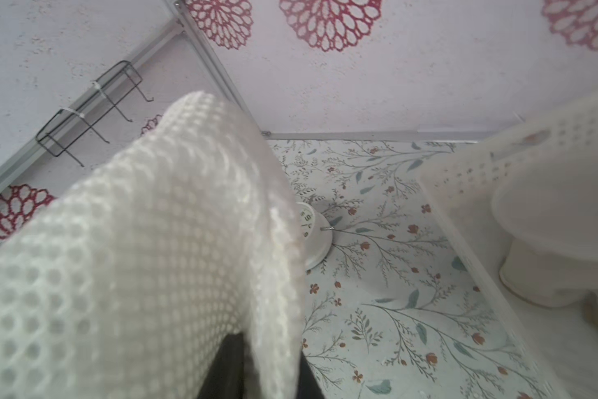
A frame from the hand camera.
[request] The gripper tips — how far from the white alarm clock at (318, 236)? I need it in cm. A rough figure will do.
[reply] The fingertips are 39 centimetres from the white alarm clock at (318, 236).
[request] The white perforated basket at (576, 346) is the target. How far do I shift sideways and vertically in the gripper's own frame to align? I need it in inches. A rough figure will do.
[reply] Aligning the claw with the white perforated basket at (576, 346) in gripper coordinates takes 12 inches right and 6 inches down.
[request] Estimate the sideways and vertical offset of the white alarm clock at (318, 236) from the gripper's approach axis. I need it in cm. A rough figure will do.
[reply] Aligning the claw with the white alarm clock at (318, 236) in the gripper's frame takes 10 centimetres right and 18 centimetres down.
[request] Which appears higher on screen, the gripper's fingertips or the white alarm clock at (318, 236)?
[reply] In the photo, the white alarm clock at (318, 236) appears higher than the gripper's fingertips.
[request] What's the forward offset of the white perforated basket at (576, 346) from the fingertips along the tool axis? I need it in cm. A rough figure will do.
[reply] Estimated 12 centimetres.
